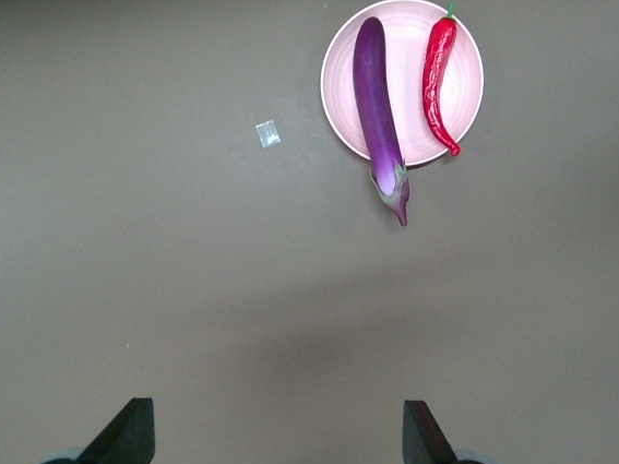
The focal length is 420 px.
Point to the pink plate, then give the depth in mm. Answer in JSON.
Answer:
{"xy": [462, 118], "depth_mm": 530}

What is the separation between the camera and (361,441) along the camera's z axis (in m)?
0.582

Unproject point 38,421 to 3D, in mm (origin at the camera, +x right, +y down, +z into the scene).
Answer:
(-390, 273, 591)

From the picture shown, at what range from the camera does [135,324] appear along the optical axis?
22.67 inches

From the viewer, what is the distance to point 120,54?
21.59 inches

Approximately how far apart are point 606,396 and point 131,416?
2.166 feet

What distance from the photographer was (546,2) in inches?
21.03

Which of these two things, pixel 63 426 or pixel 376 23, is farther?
pixel 63 426

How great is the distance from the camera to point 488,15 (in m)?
0.537

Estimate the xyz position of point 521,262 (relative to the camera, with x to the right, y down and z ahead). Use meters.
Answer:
(0.280, 0.041, 0.558)

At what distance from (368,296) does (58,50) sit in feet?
1.693

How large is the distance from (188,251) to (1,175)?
0.271 m

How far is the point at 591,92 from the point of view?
54.1cm

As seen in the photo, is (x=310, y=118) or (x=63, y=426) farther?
(x=63, y=426)

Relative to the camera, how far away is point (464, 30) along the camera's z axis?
510 mm

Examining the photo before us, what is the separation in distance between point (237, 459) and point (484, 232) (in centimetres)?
46.5

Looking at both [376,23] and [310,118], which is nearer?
[376,23]

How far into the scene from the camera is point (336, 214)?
22.00 inches
